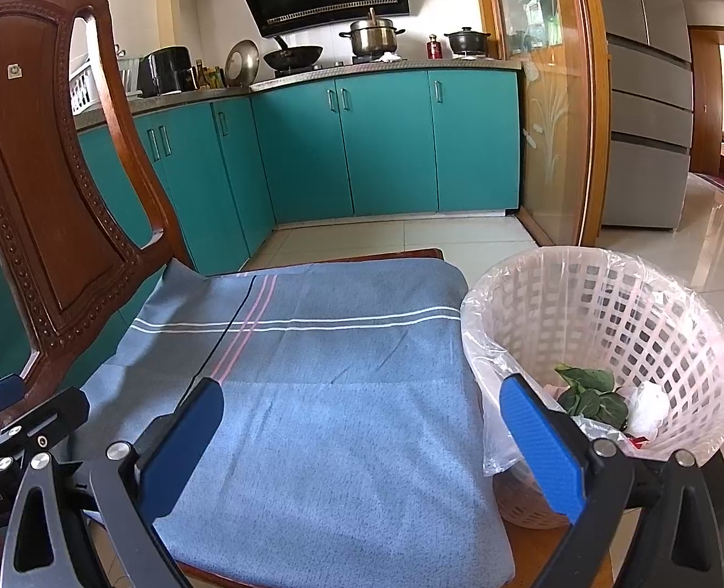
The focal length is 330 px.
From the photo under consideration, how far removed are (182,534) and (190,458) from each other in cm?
16.7

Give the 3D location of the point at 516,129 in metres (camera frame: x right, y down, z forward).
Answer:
(0.723, -0.761, 1.300)

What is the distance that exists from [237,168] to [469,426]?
54.15 inches

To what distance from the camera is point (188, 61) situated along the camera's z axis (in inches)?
42.49

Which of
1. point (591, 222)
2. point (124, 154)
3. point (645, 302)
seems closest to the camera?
point (645, 302)

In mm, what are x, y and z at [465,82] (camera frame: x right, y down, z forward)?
(459, -931, 1210)

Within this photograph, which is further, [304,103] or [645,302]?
[304,103]

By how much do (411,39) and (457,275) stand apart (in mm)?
1788

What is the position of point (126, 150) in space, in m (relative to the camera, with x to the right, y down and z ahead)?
(-0.347, -0.207, 0.366)

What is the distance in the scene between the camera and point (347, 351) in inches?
12.39

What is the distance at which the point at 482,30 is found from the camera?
4.555 feet

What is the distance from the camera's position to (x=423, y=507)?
17.7cm

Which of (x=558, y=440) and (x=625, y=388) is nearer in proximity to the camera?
(x=558, y=440)

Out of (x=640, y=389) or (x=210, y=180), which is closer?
(x=640, y=389)

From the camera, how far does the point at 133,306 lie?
1.730ft

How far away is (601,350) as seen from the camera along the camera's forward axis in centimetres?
34.2

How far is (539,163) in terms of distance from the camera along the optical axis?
1.194m

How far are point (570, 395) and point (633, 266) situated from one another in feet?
0.543

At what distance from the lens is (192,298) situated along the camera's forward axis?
1.464 feet

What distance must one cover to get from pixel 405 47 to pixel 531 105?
0.845m

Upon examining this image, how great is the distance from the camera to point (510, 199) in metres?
1.503

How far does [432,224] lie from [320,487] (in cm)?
148.9

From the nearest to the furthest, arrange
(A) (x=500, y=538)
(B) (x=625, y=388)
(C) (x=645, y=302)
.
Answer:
1. (A) (x=500, y=538)
2. (C) (x=645, y=302)
3. (B) (x=625, y=388)
